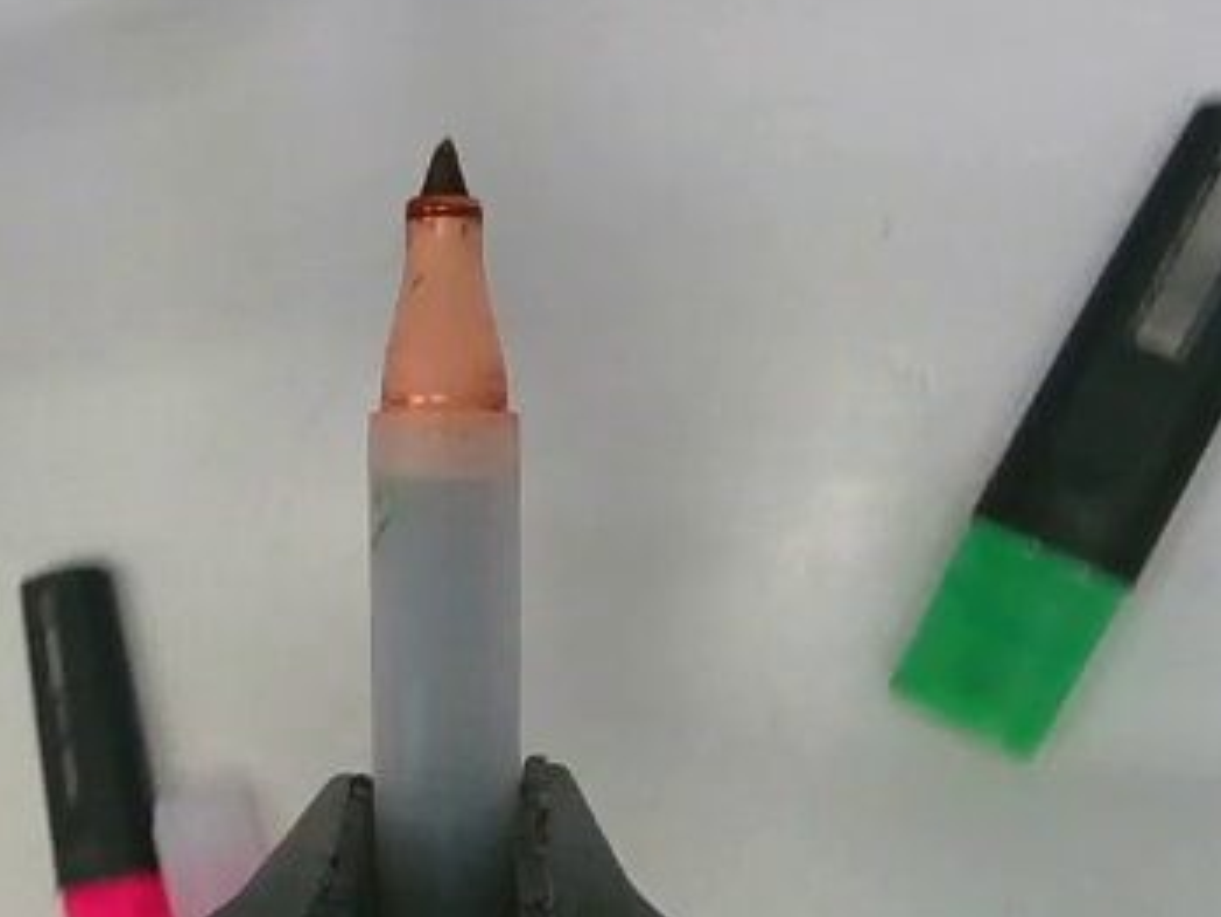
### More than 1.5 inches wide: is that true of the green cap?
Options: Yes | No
No

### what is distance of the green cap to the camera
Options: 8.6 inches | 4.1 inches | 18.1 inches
8.6 inches

